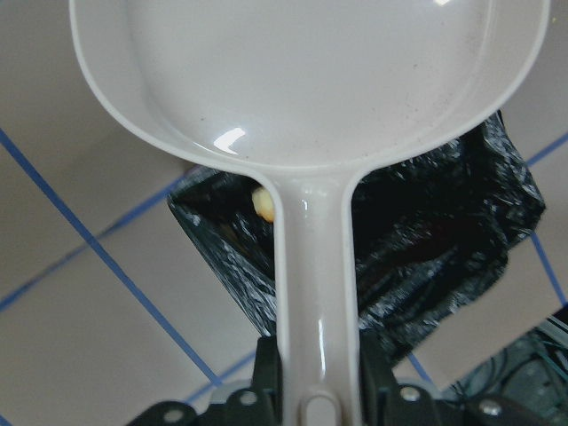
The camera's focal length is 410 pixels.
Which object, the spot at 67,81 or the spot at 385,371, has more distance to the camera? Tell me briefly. The spot at 67,81 is deeper.
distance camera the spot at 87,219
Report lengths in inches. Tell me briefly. Looks like 17.6in.
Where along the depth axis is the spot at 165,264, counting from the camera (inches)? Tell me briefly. Its depth is about 18.3in.
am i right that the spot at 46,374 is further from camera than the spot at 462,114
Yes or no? Yes.
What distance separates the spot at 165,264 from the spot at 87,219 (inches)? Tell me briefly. About 3.8in, straight-line.
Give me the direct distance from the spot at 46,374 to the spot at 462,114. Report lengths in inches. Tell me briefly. Around 19.9in, point to point.
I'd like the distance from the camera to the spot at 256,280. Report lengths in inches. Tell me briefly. 16.4in or so.
